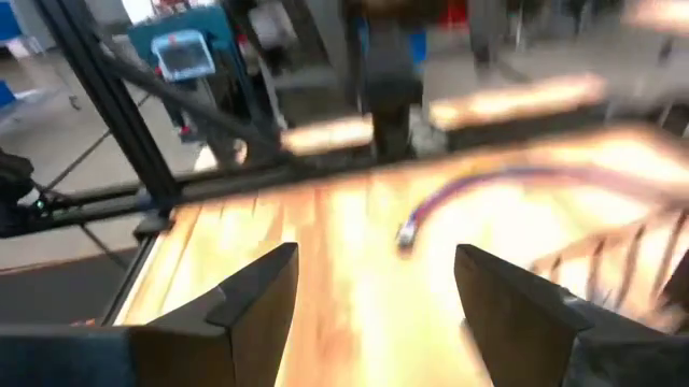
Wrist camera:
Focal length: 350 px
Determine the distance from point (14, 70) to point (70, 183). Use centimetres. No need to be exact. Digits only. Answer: 271
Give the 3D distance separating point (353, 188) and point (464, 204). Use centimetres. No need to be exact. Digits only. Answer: 16
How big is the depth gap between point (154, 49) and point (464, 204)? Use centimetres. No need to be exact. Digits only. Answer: 171
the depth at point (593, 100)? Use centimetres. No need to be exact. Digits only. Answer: 56
